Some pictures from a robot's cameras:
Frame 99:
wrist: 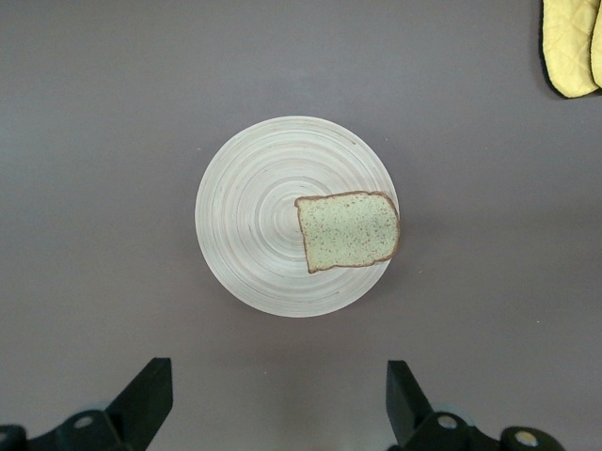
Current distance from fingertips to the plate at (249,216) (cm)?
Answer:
40.7
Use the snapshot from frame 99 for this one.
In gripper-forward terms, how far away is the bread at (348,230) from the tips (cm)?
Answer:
36.4
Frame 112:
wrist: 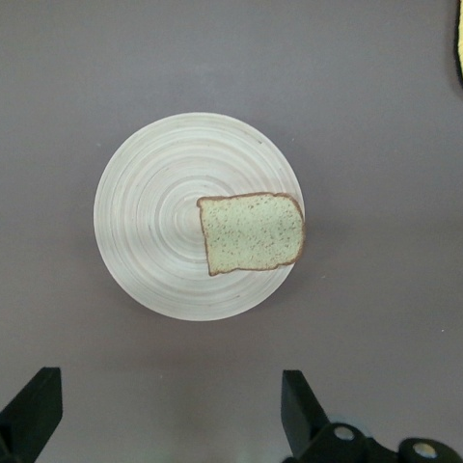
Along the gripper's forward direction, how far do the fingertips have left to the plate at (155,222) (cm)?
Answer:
39.8
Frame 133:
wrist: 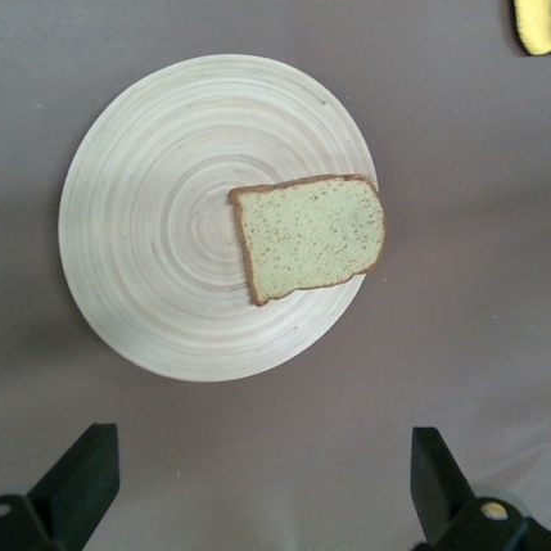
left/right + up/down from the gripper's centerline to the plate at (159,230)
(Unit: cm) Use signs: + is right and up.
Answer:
-11.3, +5.4
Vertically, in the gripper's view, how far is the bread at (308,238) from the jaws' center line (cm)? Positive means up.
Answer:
+4.4
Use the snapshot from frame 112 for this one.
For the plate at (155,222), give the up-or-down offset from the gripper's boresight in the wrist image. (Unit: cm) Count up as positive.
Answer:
+4.7
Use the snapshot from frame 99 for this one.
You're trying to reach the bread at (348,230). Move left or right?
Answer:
right
